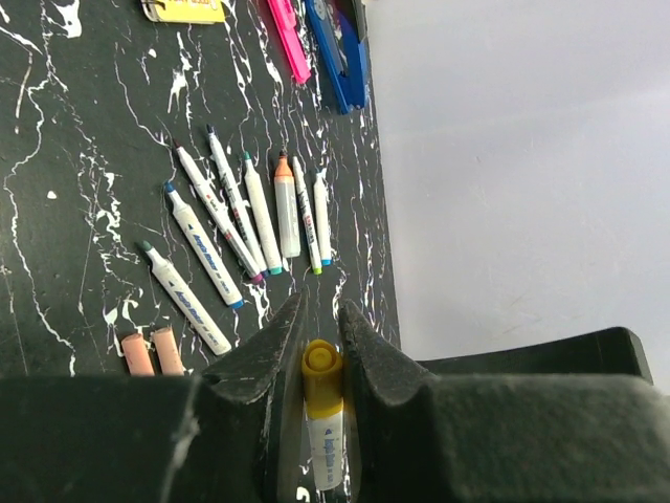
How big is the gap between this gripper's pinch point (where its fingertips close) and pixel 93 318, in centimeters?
15.1

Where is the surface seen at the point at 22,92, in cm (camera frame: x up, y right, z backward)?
(8.0, -15.1, -20.0)

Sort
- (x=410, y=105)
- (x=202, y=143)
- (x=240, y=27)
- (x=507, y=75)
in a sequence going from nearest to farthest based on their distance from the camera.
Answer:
(x=202, y=143)
(x=240, y=27)
(x=507, y=75)
(x=410, y=105)

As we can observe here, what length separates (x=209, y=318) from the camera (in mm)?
294

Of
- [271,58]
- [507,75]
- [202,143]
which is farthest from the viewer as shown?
[507,75]

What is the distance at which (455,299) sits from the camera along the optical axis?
0.719m

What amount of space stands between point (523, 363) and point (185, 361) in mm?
217

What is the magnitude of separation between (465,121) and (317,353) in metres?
0.647

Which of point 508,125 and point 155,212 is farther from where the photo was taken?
point 508,125

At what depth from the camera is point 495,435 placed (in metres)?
0.031

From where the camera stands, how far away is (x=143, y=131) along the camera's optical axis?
0.868 feet

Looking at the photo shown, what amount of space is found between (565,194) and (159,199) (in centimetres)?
60.5

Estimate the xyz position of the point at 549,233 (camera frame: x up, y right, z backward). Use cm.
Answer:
(3.4, 35.3, -64.9)

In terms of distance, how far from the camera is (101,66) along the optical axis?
240 mm

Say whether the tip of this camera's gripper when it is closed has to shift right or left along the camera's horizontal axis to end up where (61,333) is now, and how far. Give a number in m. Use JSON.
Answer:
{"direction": "left", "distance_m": 0.136}

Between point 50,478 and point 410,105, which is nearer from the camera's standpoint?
point 50,478

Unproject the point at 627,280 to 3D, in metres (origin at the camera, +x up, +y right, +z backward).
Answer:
(-0.039, 0.456, -0.616)

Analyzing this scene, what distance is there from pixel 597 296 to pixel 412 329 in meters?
0.299

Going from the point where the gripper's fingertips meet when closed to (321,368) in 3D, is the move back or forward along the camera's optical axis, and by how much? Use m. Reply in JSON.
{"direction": "back", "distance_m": 0.023}

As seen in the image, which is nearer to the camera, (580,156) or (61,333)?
(61,333)

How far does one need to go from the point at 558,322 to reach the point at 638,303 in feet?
0.368

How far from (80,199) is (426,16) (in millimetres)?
666

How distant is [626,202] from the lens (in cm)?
60.4

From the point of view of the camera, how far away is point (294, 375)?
0.095m

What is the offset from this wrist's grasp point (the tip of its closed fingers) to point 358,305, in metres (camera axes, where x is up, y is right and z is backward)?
(-0.053, 0.045, -0.429)

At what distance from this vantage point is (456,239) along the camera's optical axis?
0.706 m

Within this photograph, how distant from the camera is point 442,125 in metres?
0.693
